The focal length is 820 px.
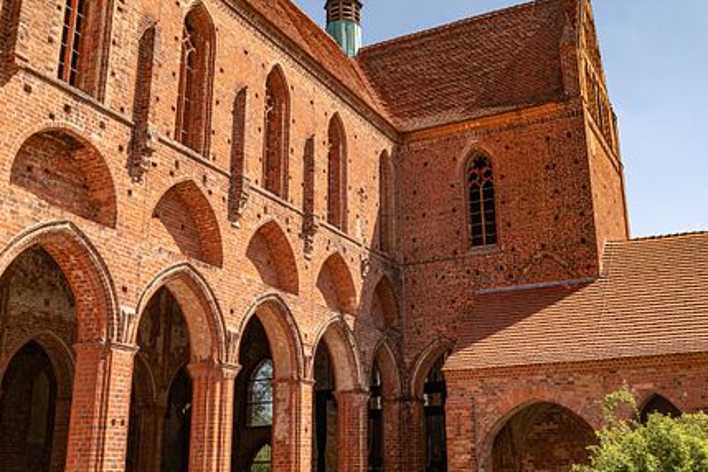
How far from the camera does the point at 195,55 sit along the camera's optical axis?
1688cm

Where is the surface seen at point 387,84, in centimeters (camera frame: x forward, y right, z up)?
(2728, 111, 507)

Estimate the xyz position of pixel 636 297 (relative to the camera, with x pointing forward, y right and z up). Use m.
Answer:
(19.42, 6.74, -1.47)

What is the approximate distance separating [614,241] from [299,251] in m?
9.10

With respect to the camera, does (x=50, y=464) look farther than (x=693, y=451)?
Yes

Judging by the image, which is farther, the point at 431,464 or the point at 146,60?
the point at 431,464

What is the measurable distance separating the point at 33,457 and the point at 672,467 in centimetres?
1519

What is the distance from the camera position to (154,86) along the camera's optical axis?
14.6 metres

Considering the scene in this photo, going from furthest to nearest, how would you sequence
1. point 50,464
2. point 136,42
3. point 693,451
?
point 50,464, point 136,42, point 693,451

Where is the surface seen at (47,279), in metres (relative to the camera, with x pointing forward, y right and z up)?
(19.08, -7.03, -0.99)

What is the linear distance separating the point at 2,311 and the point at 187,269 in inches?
208

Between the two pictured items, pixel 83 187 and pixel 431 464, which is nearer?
pixel 83 187

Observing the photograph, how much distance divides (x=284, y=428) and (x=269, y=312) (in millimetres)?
2532

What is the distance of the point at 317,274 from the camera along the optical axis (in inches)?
767

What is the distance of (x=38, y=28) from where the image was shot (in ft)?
41.2

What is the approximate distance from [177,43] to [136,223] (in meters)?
3.94

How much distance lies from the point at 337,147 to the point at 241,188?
5.70m

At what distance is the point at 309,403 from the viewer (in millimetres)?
18498

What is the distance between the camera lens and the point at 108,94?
13.7m

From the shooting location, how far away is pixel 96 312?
1324 cm

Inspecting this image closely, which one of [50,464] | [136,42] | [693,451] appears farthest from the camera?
[50,464]

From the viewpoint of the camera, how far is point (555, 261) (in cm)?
2157

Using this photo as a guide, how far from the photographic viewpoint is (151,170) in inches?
565
